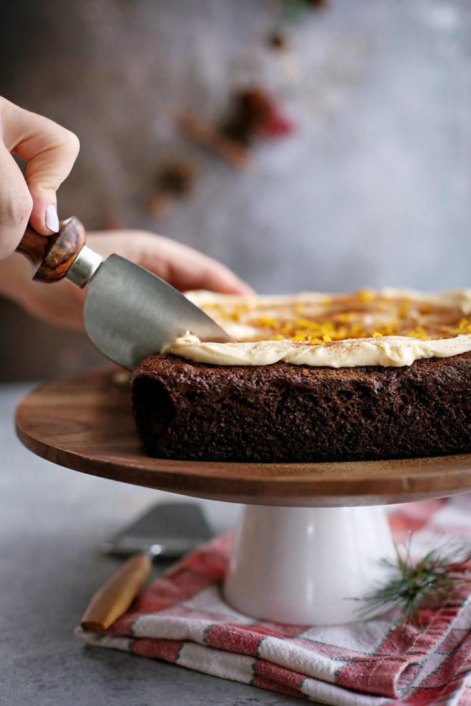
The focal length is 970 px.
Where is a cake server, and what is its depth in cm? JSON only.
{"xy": [118, 297], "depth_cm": 50.2}
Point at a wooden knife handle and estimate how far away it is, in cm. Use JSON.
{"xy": [116, 594], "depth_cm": 52.8}
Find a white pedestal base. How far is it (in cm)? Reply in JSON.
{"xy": [307, 562], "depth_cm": 52.5}
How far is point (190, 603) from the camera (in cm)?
53.5
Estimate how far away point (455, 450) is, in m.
0.48
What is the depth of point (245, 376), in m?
0.47
